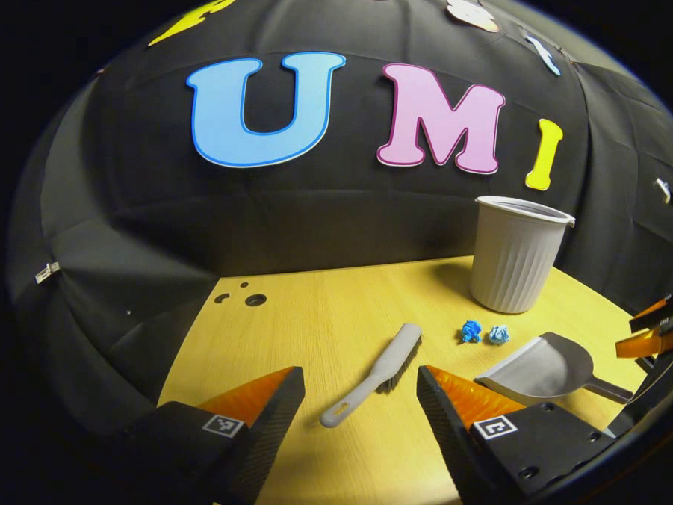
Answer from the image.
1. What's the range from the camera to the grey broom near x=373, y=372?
11.4 inches
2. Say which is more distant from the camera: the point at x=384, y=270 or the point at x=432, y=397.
the point at x=384, y=270
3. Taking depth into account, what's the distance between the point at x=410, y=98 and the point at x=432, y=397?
24.3 inches
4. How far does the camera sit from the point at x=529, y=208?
19.3 inches
